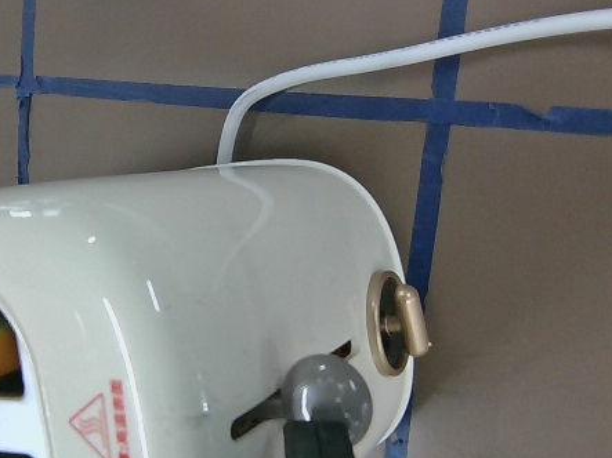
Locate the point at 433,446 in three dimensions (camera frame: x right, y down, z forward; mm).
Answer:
(56, 96, 284)

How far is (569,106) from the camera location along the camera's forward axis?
24.5 cm

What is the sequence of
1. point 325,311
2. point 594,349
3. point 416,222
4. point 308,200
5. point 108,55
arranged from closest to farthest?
point 325,311
point 308,200
point 594,349
point 416,222
point 108,55

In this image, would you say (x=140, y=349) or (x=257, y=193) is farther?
(x=257, y=193)

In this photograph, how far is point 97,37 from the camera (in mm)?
338

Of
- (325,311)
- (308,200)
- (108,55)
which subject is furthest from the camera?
(108,55)

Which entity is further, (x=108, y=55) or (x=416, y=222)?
(x=108, y=55)

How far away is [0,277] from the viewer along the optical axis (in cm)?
15.6

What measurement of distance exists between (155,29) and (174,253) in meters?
0.204

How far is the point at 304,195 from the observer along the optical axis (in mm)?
226

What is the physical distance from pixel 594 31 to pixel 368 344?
0.142 metres

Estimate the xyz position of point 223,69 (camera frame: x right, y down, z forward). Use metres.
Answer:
(-0.040, -0.077, 0.308)

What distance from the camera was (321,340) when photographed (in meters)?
0.190

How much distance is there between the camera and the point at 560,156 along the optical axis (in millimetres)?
249

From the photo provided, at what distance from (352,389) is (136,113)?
0.723ft

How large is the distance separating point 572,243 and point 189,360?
17.0 cm

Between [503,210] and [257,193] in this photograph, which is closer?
[257,193]

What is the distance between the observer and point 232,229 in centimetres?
17.5

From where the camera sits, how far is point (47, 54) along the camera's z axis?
1.163 ft

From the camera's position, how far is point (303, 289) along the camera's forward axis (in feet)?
0.616

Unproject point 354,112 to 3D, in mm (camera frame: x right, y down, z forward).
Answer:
(21, -51, 282)

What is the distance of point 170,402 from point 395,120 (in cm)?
17.3

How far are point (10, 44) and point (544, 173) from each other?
0.991 ft
